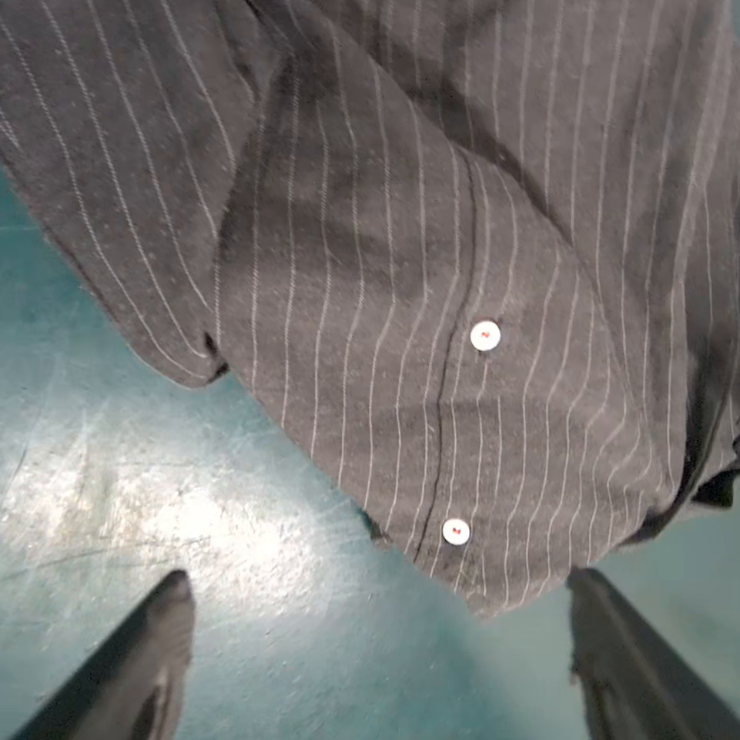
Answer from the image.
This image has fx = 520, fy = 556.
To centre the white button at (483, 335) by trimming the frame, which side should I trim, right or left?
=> left
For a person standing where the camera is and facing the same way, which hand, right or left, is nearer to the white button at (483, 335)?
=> right
